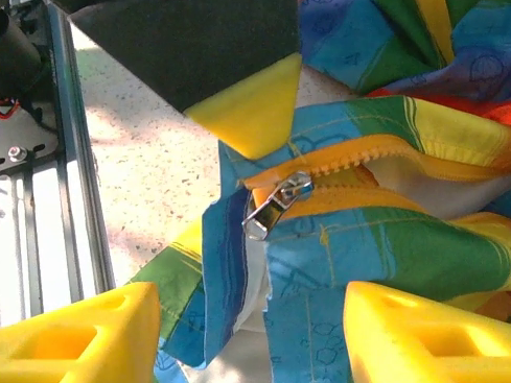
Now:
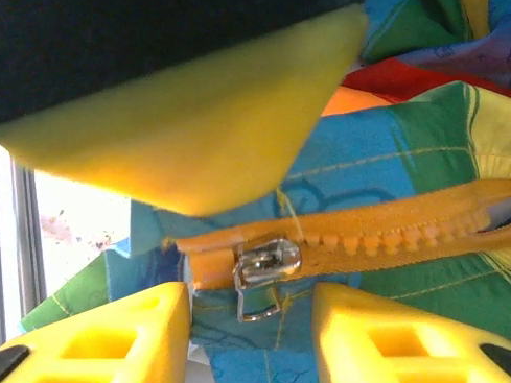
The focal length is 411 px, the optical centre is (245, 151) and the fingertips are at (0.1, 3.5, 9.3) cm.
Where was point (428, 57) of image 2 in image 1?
[407, 85]
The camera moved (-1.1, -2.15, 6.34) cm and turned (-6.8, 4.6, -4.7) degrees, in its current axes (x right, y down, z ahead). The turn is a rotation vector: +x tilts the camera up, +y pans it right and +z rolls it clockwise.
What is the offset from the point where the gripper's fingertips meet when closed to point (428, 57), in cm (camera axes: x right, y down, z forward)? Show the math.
Same point in image 1: (407, 85)
Lens distortion: small
Corrected for the turn = (407, 85) rotated by (6.8, -4.6, 4.7) degrees = (380, 49)
Parallax in x = 380 - 428 = -48 px
Pixels from centre = 380 - 245 = 135 px
Depth = (focal length × move right - pixels from centre × move ahead) / parallax = (411 × (-1.1) - 135 × 6.34) / (-48) = (-452.1 - 855.9) / (-48) = -1308 / (-48) = 27.2 cm
Right of the camera ≈ 12.3 cm
Down from the camera ≈ -6.3 cm
Offset = (right, down, depth) - fingertips = (12.3, -6.3, 27.2) - (0.1, 3.5, 9.3) = (12.2, -9.8, 17.9) cm
Would the fingertips close on that exact spot? no
